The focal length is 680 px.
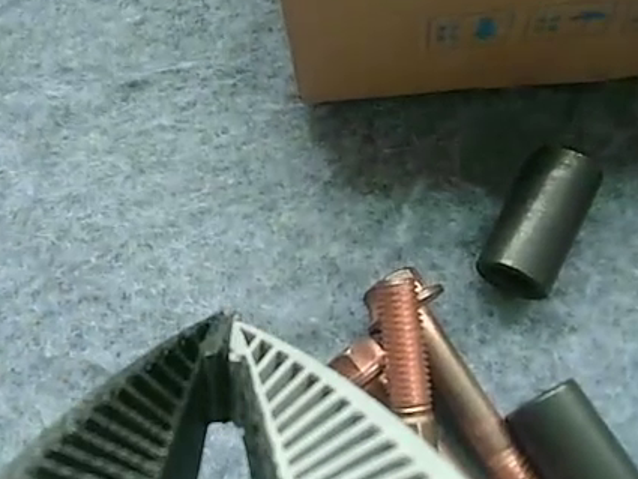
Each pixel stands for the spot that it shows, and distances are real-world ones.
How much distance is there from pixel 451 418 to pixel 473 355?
0.02 metres

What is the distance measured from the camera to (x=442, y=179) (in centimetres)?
18.5

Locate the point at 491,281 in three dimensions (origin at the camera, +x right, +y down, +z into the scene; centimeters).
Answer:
(4.3, 1.0, 17.3)

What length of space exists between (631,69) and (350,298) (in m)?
0.09

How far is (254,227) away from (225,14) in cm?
7.2

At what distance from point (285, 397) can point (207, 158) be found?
4.04 inches

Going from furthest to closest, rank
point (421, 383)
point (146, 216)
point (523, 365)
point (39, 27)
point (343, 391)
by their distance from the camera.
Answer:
point (39, 27), point (146, 216), point (523, 365), point (421, 383), point (343, 391)

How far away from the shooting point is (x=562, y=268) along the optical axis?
17.5cm

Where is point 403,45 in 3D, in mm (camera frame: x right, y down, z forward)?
(20, -47, 165)

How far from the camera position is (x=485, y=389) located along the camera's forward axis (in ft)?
0.54

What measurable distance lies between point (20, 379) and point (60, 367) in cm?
1.1

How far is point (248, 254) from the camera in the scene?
18.1 centimetres

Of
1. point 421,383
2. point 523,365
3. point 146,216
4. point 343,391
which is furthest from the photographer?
point 146,216

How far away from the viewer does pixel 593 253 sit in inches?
6.90

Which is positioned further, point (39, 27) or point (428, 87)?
point (39, 27)

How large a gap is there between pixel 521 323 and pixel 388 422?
0.269ft

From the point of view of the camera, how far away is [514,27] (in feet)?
0.53

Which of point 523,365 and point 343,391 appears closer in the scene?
point 343,391

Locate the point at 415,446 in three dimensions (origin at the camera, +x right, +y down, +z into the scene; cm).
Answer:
(1.3, 2.8, 9.4)

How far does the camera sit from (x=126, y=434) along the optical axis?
0.10 m

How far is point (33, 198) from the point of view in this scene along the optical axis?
0.19 meters

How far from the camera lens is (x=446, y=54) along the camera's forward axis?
0.17 meters

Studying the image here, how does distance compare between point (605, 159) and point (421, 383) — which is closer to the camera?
point (421, 383)
